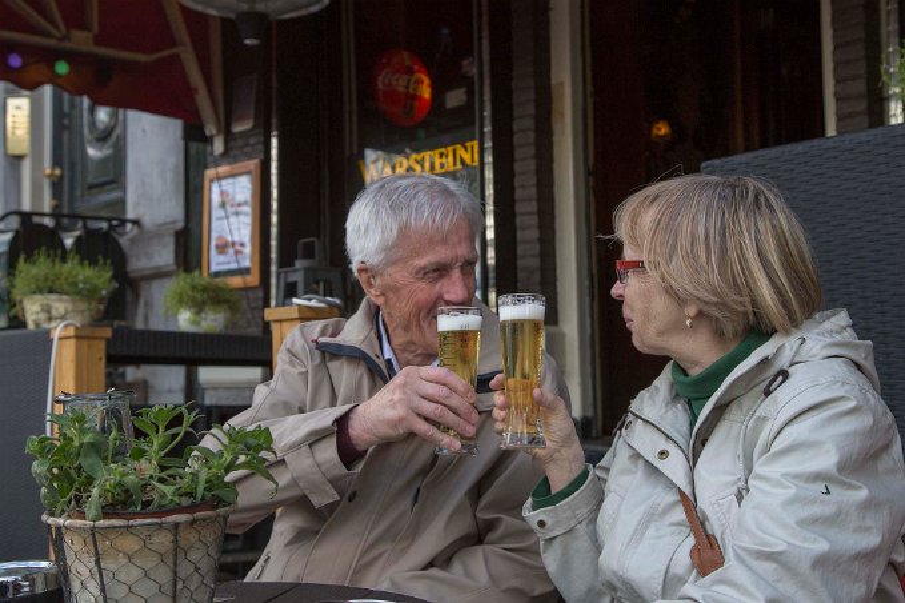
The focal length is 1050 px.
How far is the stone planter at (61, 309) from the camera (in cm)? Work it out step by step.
Opposite edges: (21, 312), (104, 306)
True span ≈ 34.8 cm
Span in pixels = √((104 − 21)² + (312 − 306)²) = 83 px
Distance = focal length × true span ÷ span in pixels = 1050 × 34.8 ÷ 83 = 440.2 cm
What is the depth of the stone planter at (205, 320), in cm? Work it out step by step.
Opposite edges: (176, 319), (227, 322)
True span ≈ 28.6 cm
Span in pixels = √((227 − 176)² + (322 − 319)²) = 51 px
Distance = focal length × true span ÷ span in pixels = 1050 × 28.6 ÷ 51 = 588.8 cm
